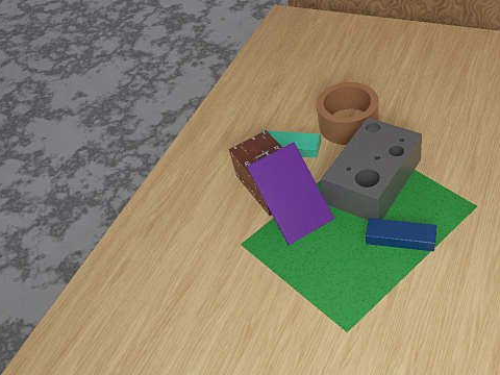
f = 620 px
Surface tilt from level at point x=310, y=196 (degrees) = 43°
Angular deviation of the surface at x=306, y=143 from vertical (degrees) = 89°
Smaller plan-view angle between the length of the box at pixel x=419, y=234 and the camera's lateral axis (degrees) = 16°
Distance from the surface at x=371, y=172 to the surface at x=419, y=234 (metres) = 0.11 m
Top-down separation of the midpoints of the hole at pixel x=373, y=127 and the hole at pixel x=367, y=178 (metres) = 0.10 m
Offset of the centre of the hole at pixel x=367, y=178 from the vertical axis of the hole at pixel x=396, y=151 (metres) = 0.07 m
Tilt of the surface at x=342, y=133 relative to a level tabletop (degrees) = 90°
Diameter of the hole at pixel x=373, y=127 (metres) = 0.02 m
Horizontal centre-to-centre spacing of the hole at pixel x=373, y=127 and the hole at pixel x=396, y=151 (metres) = 0.06 m
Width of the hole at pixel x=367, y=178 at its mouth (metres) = 0.03 m
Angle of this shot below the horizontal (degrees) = 46°
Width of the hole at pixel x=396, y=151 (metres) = 0.02 m
